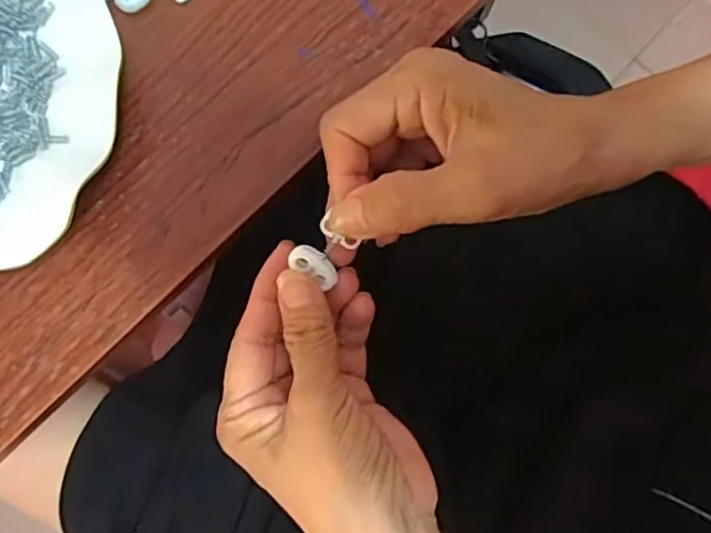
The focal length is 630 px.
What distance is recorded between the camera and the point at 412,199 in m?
0.232

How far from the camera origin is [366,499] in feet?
0.770

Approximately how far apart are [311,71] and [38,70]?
0.127m

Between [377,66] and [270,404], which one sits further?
[377,66]

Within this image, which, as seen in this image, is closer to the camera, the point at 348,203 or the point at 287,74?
the point at 348,203

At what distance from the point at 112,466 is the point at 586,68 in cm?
77.7

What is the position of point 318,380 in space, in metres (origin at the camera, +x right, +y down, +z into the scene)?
(-0.014, 0.044, 0.244)

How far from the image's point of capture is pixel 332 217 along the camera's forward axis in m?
0.260

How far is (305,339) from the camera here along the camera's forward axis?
10.06 inches

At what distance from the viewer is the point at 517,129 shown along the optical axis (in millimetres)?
237

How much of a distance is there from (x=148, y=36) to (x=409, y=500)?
0.242 m

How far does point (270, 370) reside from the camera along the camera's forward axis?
0.270 m

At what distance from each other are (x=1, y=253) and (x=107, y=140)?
0.216 ft

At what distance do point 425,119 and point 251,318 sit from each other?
0.109 m

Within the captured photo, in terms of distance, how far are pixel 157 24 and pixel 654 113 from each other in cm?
22.6

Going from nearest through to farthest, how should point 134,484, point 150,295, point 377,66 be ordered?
point 150,295, point 377,66, point 134,484

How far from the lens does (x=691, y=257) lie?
18.19 inches

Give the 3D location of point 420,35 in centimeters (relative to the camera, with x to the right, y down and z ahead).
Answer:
(3.1, -11.3, 31.1)

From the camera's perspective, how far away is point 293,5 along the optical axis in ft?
1.012

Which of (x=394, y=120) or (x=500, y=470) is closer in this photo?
(x=394, y=120)

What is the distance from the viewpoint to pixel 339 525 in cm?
23.8

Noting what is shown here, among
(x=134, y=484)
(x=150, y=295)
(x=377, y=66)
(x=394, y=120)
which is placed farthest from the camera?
(x=134, y=484)

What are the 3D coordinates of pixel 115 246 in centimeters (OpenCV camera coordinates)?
(-10.9, -0.9, 28.1)
